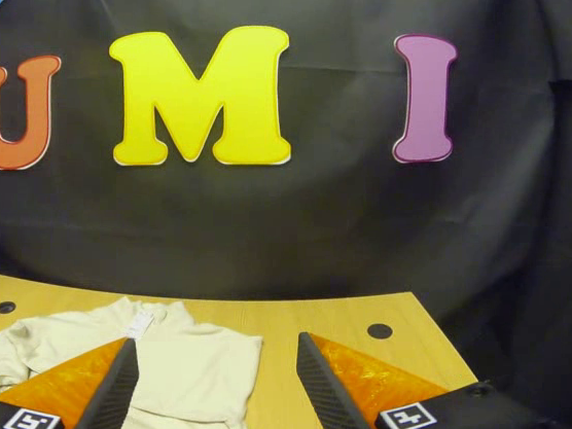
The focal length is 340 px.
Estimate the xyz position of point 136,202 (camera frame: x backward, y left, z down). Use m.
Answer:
(-0.669, 0.327, -0.028)

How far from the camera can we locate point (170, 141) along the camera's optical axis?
63.1 cm

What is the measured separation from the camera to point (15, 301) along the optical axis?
590mm

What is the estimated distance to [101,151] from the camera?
61.6 cm

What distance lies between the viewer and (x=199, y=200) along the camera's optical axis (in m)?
0.685

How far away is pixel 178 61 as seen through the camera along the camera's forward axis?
0.570 m

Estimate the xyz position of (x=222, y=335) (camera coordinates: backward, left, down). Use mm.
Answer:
(-621, 118, 282)

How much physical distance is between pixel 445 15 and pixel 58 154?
1.007 m

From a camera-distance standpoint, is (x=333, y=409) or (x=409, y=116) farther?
(x=409, y=116)

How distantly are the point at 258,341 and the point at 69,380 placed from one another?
1.851ft

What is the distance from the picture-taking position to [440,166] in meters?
0.728

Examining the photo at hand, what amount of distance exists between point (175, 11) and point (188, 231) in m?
0.554

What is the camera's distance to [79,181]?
63.2cm

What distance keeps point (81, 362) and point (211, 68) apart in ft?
2.069

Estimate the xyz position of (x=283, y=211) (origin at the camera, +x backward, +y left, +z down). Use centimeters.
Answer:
(-72.0, 0.5, -0.7)

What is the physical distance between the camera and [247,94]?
615 mm

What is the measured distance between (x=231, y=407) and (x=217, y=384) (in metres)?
0.064

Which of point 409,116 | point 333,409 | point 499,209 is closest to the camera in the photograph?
point 333,409

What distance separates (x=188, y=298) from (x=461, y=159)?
785 mm

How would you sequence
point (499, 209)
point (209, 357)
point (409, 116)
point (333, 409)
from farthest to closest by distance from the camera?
point (499, 209), point (409, 116), point (209, 357), point (333, 409)

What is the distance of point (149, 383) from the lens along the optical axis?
45.8 cm

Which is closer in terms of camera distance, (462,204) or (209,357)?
(209,357)

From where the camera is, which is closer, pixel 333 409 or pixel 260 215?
pixel 333 409
